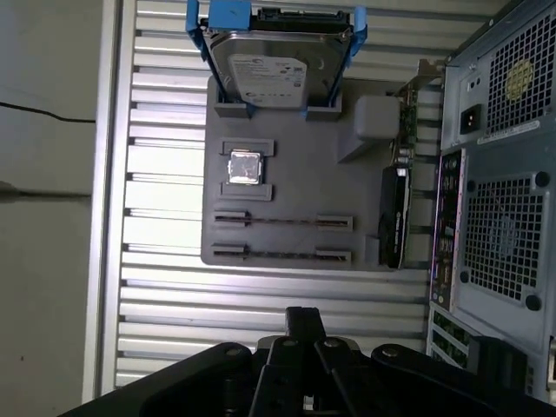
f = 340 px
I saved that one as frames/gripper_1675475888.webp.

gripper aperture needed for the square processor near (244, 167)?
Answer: 3.6 cm
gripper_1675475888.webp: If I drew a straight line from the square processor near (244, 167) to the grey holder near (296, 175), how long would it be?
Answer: 5.5 cm
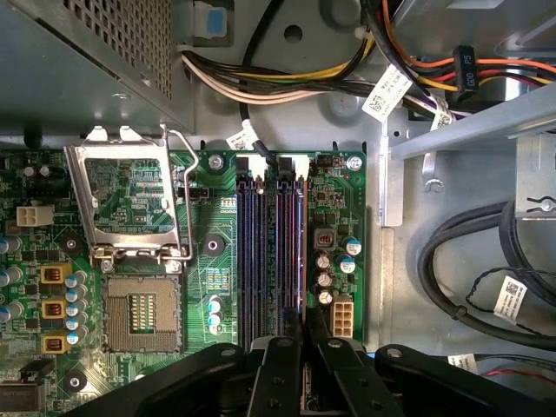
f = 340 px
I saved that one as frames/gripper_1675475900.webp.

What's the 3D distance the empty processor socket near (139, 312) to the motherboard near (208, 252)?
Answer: 5.0 cm
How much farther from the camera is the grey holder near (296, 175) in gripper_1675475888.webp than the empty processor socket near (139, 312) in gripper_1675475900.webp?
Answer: 18.7 cm
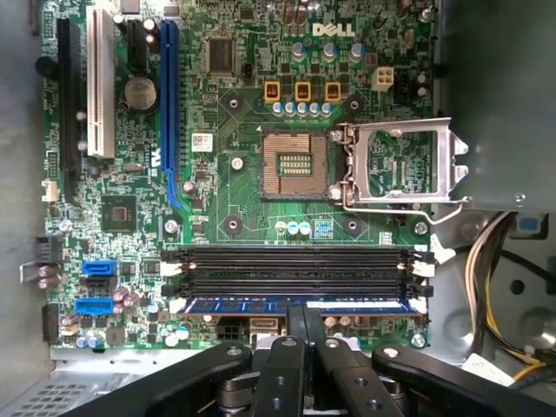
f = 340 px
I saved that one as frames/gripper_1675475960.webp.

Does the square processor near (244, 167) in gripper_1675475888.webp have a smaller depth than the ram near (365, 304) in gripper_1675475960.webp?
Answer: nope
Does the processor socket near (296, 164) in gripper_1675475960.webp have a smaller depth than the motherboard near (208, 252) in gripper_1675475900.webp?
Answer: nope
